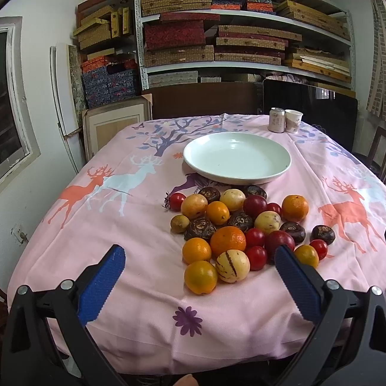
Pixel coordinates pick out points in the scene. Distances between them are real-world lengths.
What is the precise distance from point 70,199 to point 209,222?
319 mm

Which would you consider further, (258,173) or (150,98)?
(150,98)

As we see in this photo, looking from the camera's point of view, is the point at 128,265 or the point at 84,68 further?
the point at 84,68

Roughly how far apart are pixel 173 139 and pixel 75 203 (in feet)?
1.250

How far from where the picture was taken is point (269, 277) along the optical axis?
18.9 cm

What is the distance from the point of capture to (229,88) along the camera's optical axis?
3.972ft

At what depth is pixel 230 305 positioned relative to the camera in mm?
165

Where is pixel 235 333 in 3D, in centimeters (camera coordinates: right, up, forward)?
(4.0, -13.4, 13.4)

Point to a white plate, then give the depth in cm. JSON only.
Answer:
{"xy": [277, 157], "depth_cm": 41.7}

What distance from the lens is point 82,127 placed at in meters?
1.366

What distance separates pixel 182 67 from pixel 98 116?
31.25 inches

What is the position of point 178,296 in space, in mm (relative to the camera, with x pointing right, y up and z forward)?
(-17, -118, 184)

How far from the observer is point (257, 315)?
15.0 cm

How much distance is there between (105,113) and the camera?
1.293 metres

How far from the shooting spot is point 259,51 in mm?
1049

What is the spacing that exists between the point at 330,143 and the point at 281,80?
0.984 meters

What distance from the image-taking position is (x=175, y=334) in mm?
141

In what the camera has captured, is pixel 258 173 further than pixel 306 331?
Yes
